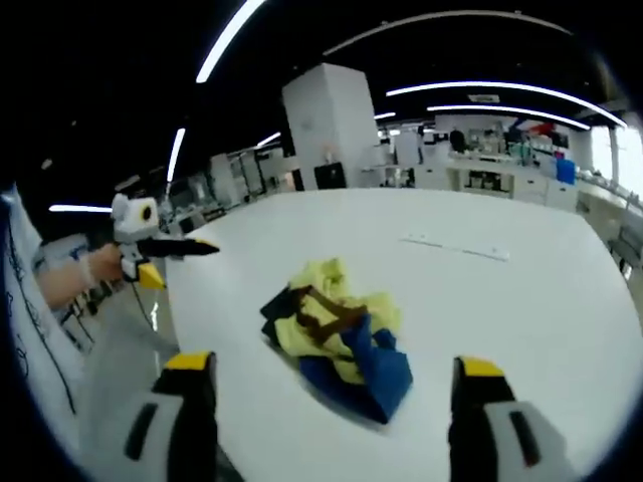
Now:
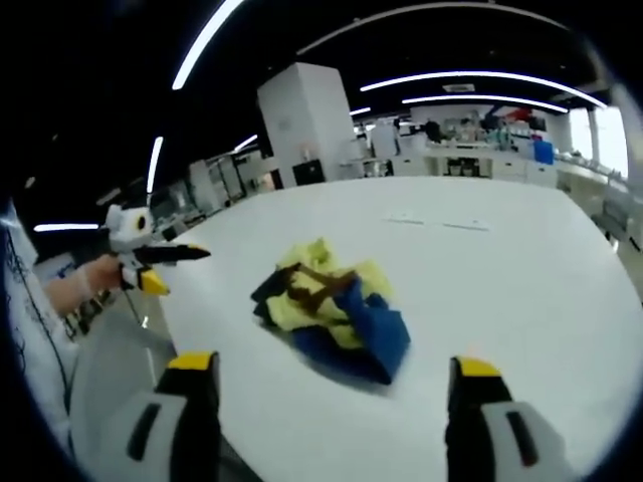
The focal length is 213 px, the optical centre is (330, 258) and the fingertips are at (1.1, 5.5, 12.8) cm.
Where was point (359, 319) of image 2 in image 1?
[364, 357]
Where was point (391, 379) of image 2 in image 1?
[388, 419]
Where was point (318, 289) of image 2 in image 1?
[327, 322]
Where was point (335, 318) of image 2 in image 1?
[340, 354]
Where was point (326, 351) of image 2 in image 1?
[329, 383]
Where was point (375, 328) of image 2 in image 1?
[378, 369]
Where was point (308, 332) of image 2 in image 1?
[314, 361]
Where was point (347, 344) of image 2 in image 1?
[349, 380]
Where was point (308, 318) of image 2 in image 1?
[315, 348]
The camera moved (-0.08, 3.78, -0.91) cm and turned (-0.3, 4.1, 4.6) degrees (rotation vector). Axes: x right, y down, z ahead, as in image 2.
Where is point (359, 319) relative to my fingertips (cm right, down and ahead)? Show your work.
Same point in image 1: (364, 357)
Lens distortion: too large to triangulate
Depth ≈ 20.5 cm
Right of the camera ≈ 2.9 cm
Down from the camera ≈ 6.1 cm
Offset = (right, down, depth) − fingertips = (2.9, 6.1, 20.5) − (1.1, 5.5, 12.8) = (1.8, 0.6, 7.7) cm
Would the fingertips close on that exact spot? no
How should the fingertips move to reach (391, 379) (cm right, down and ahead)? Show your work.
Same point in image 1: (388, 419)
Lens distortion: too large to triangulate
Depth ≈ 17.9 cm
Right of the camera ≈ 6.0 cm
Down from the camera ≈ 11.9 cm
Offset = (right, down, depth) − fingertips = (6.0, 11.9, 17.9) − (1.1, 5.5, 12.8) = (4.9, 6.4, 5.1) cm
Would the fingertips close on that exact spot? no
